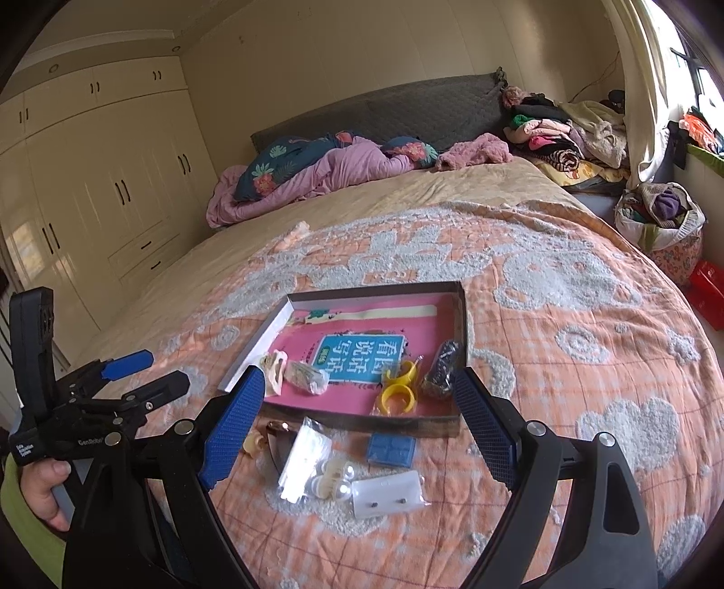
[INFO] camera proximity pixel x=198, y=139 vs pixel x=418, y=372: Pixel x=418, y=372
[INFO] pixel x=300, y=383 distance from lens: 33.3 cm
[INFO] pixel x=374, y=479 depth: 22.2 cm
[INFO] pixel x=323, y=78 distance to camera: 179.9 cm
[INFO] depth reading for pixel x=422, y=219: 73.3 cm
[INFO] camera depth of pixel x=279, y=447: 27.1 cm
